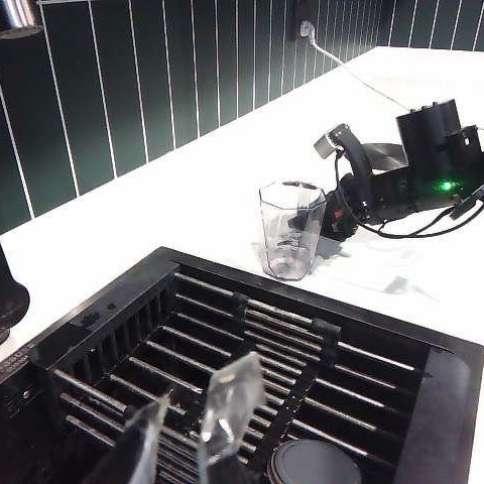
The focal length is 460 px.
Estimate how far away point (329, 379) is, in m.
0.504
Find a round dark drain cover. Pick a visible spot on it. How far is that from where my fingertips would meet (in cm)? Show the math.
Where the fingertips would meet: pixel (177, 426), depth ≈ 9.5 cm
Round dark drain cover: pixel (305, 461), depth ≈ 40.1 cm
Ahead = object depth - fingertip depth = 40.1 - 9.5 = 30.6 cm
Right of the fingertips ≈ 8.1 cm
Down from the fingertips ≈ 15.2 cm
Total distance = √(ahead² + right² + down²) = √(30.6² + 8.1² + 15.2²) = 35.1 cm
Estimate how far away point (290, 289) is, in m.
0.530
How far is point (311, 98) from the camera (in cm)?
123.1
